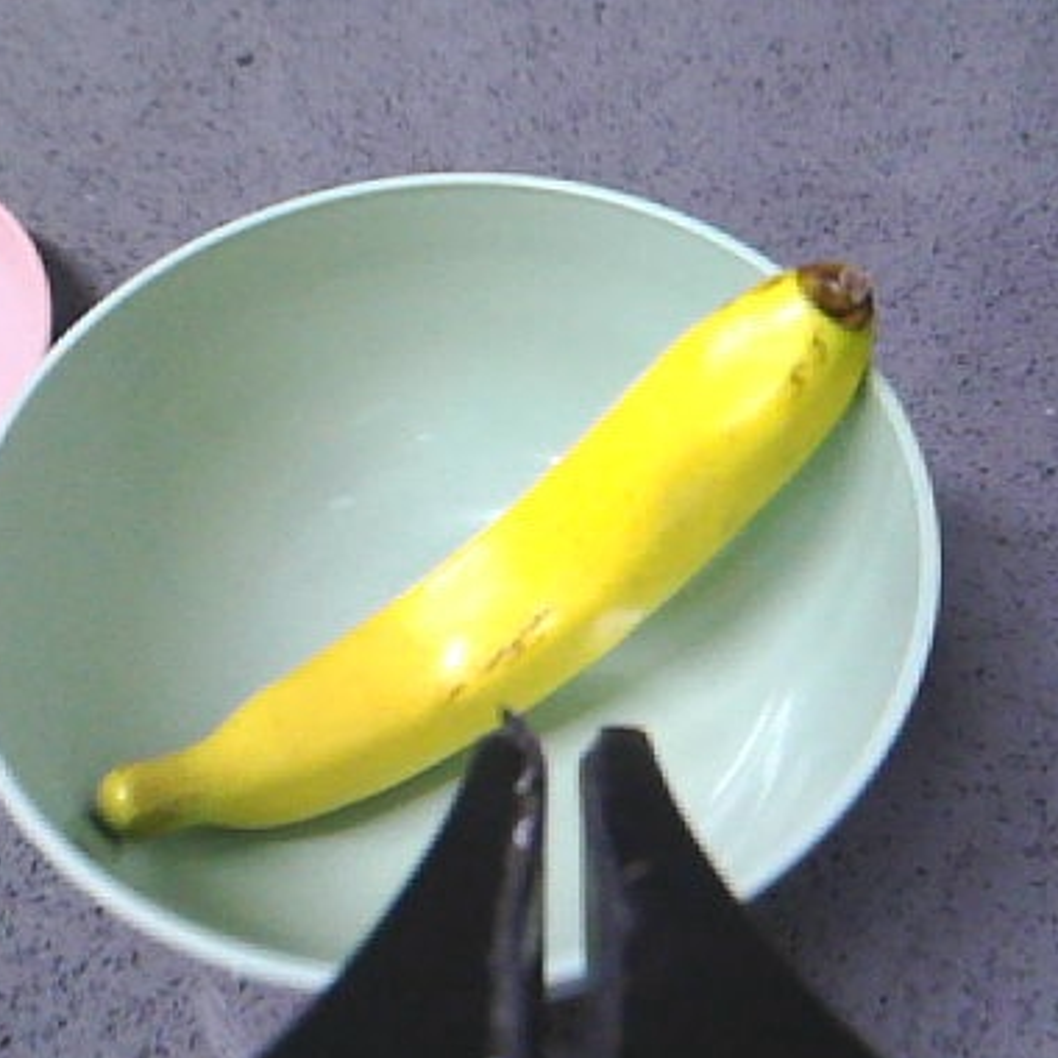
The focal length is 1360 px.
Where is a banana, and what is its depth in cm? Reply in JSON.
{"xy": [697, 444], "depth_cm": 28.9}
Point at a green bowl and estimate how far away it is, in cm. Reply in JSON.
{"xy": [332, 382], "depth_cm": 35.4}
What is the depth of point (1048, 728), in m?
0.346
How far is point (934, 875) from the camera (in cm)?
32.3
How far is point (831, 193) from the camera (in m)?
0.472
